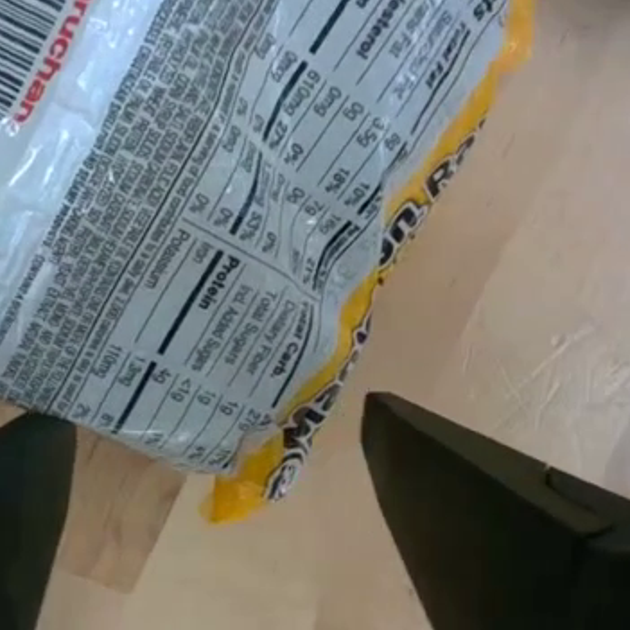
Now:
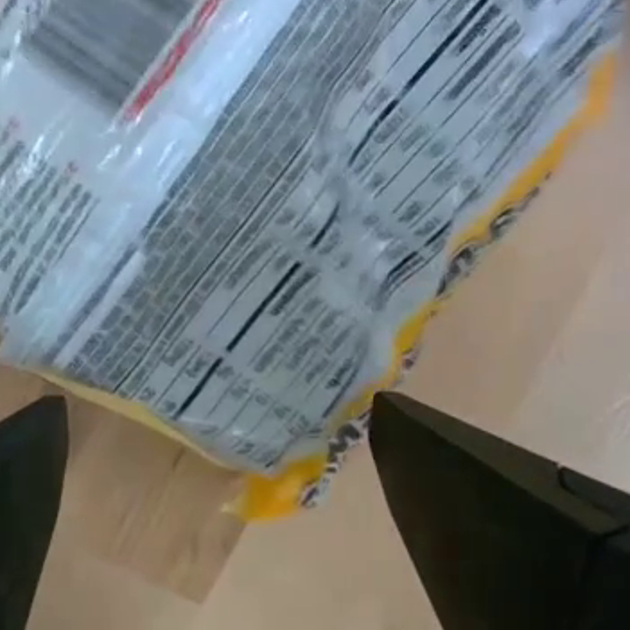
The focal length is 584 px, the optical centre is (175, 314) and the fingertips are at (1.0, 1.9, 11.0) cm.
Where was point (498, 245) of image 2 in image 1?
[437, 201]
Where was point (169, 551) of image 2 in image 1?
[94, 542]
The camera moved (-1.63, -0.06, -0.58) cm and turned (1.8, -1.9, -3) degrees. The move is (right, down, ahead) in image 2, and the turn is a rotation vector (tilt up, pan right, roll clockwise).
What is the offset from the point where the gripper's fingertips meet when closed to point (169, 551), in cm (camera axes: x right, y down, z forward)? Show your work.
In image 1: (94, 542)
Lens distortion: small
Without the rotation = (94, 542) rotated by (-1.8, 1.9, 3) degrees = (100, 558)
Disparity in x = 100 - 169 = -69 px
Pixels from centre = 100 - 175 = -75 px
Depth = (focal length * move right - pixels from centre * move ahead) / disparity = (584 * (-1.63) - (-75) * (-0.58)) / (-69) = (-951.92 - 43.5) / (-69) = -995.42 / (-69) = 14.4 cm
Right of the camera = (x - centre x) * depth / focal length = (169 - 175) * 14.4 / 584 = -0.1 cm
Down from the camera = (y - centre y) * depth / focal length = (551 - 314) * 14.4 / 584 = 5.8 cm
Offset = (right, down, depth) - fingertips = (-0.1, 5.8, 14.4) - (1.0, 1.9, 11.0) = (-1.1, 3.9, 3.4) cm
Would closing now pinch that exact spot? no
